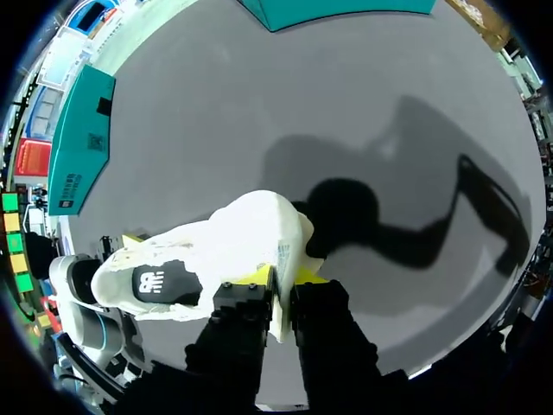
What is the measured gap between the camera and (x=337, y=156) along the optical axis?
0.173 m

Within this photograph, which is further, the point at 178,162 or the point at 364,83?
the point at 178,162

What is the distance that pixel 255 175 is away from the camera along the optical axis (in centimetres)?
19.1

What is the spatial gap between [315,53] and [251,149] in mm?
152

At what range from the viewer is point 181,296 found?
0.172m

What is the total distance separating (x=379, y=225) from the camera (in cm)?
16.4

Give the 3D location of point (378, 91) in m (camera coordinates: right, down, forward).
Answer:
(0.113, -0.123, 0.161)

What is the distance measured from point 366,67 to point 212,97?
201 mm

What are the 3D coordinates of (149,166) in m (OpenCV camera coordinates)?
(-0.200, -0.050, 0.227)

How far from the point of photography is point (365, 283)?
166mm

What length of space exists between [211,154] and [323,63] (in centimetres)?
17.6

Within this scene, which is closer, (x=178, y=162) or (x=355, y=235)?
(x=355, y=235)

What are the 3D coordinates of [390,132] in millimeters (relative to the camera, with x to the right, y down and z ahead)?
(118, -70, 160)

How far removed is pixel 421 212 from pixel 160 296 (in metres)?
0.324

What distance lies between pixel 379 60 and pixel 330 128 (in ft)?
0.427

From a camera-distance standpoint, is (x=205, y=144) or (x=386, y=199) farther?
(x=205, y=144)

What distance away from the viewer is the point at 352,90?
16.7 centimetres

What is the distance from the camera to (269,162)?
0.615 feet

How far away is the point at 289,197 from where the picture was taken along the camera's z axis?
0.601 ft

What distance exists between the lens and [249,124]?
0.192 meters

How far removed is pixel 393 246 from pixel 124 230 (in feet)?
1.368
